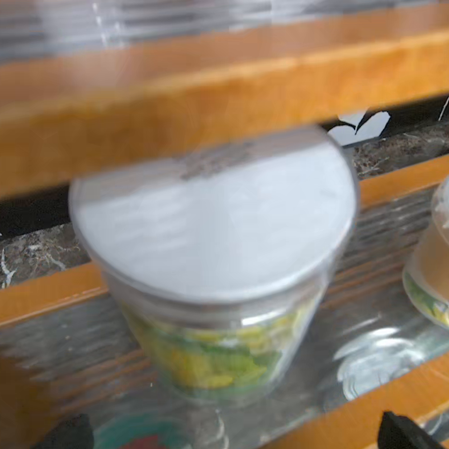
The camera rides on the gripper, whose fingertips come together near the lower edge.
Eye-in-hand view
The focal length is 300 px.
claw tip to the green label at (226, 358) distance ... 2 cm.
